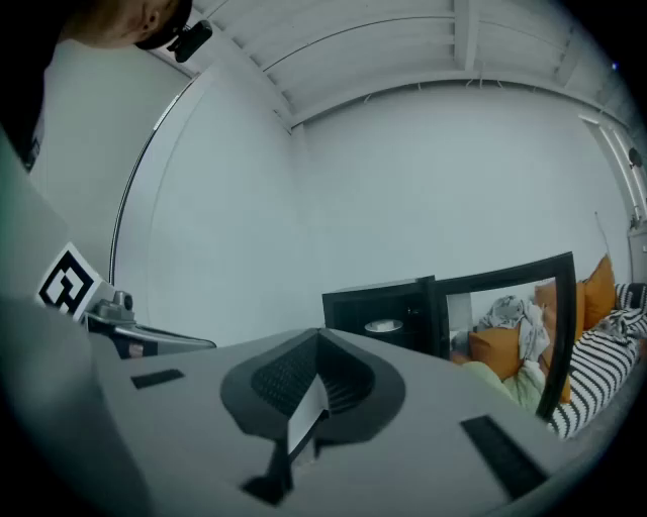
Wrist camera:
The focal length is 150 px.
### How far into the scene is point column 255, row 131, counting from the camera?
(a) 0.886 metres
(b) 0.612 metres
a

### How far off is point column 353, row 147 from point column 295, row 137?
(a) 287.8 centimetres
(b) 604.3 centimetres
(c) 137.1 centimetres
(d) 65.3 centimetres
d

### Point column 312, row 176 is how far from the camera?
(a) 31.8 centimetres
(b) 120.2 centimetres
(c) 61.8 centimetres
b

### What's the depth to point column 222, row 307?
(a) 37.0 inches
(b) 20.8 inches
b

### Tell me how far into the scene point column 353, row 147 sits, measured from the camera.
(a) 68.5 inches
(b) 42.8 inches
b

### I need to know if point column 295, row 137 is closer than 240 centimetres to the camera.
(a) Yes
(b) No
a

